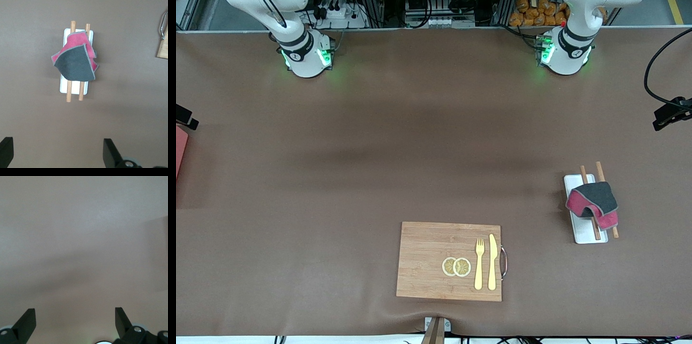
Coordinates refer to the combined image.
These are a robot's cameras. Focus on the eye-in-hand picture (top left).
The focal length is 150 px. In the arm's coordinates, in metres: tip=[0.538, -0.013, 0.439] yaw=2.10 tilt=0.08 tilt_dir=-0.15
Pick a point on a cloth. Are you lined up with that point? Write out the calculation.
Cloth: pixel (77, 62)
Where the gripper would land: (70, 93)
Gap right in the image ~ 0.022 m
Gap up in the image ~ 0.096 m
Image right, in the arm's axes = (cos(yaw), sin(yaw)) = (cos(2.10), sin(2.10)) = (-0.505, 0.863)
Image up, in the arm's axes = (-sin(yaw), cos(yaw)) = (-0.863, -0.505)
Move = gap right * image right + gap up * image up = 0.022 * (-0.505, 0.863) + 0.096 * (-0.863, -0.505) = (-0.094, -0.029) m
New position = tip + move = (0.538, -0.013) + (-0.094, -0.029) = (0.444, -0.042) m
Length of the move = sqrt((-0.094)**2 + (-0.029)**2) = 0.098 m
Lined up (within 0.02 m)? 0.098 >= 0.02, so no
